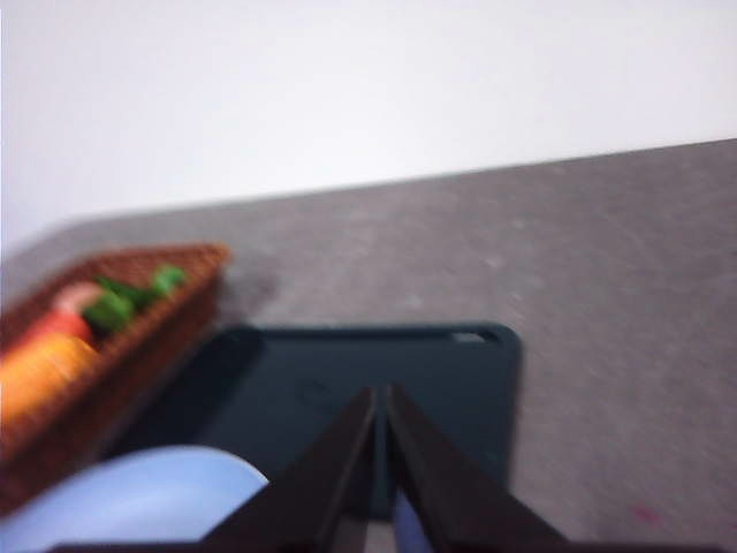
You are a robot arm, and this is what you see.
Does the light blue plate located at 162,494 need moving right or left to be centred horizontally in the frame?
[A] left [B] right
B

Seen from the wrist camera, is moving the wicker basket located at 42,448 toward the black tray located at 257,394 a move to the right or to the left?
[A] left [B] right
B

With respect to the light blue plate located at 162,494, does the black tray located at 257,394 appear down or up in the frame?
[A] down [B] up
B

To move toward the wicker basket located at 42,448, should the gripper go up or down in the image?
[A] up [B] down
B

